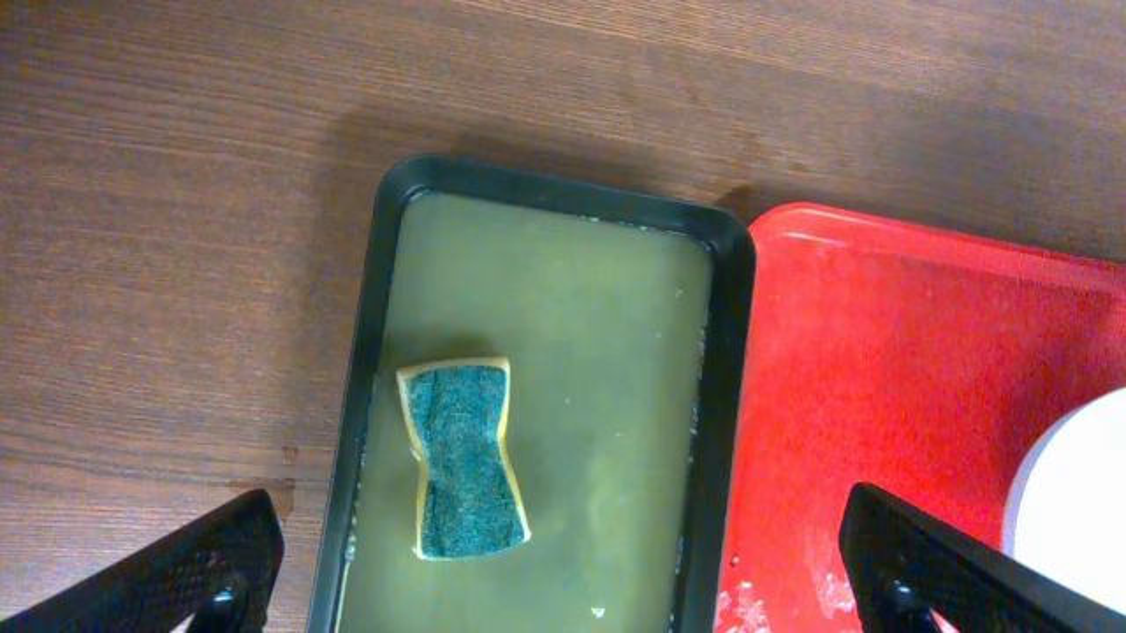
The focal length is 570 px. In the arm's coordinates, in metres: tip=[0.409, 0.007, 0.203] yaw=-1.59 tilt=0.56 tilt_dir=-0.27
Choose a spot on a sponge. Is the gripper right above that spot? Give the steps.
Sponge: pixel (470, 519)
Spot straight below the gripper: (501, 419)
Offset right in the image ≈ -0.014 m
Offset up in the image ≈ -0.045 m
Image right, in the arm's axes = (cos(yaw), sin(yaw)) = (cos(-1.59), sin(-1.59)) = (-0.019, -1.000)
Image up, in the arm's axes = (-sin(yaw), cos(yaw)) = (1.000, -0.019)
Move = offset right × image right + offset up × image up = -0.014 × (-0.019, -1.000) + (-0.045) × (1.000, -0.019) = (-0.045, 0.015) m
New position = tip + move = (0.409, 0.007) + (-0.045, 0.015) = (0.364, 0.022) m
Length of the move = √((-0.045)² + 0.015²) = 0.047 m
Lined up (within 0.02 m)? 0.047 ≥ 0.02, so no
